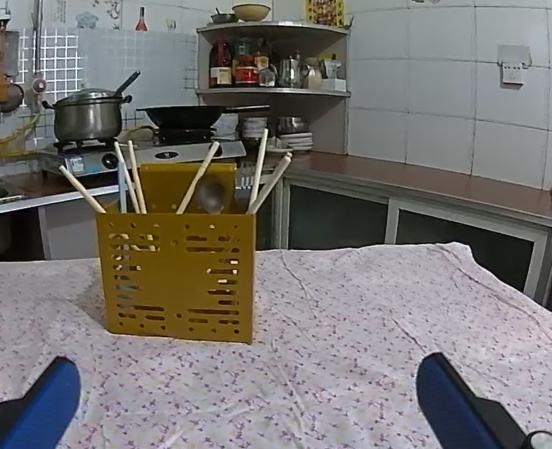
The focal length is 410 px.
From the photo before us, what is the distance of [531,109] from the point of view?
134.3 centimetres

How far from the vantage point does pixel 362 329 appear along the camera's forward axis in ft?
1.35

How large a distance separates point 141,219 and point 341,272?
0.30 m

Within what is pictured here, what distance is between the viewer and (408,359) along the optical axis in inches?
13.99

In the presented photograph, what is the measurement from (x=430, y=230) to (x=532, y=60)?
2.835ft

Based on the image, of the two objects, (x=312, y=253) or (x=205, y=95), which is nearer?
(x=312, y=253)

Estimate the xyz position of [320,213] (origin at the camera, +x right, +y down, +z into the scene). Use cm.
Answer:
(16.5, -4.3, 153.0)

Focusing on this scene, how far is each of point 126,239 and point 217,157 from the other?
113.7 centimetres

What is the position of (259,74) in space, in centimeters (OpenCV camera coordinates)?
(-6.9, -69.8, 182.6)

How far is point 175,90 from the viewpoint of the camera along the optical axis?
1.84m

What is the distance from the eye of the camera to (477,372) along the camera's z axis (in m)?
0.33

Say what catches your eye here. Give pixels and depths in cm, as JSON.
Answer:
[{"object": "metal spoon", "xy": [209, 194], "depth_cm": 42.1}, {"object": "floral tablecloth", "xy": [284, 419], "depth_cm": 28.3}, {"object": "yellow perforated utensil holder", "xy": [178, 276], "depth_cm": 37.4}]

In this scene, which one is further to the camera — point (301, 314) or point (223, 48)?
point (223, 48)

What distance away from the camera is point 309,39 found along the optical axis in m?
1.91

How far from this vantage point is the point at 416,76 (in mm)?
1666

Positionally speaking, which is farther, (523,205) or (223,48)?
(223,48)

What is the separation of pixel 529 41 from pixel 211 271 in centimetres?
159.8

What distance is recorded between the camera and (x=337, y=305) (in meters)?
0.46
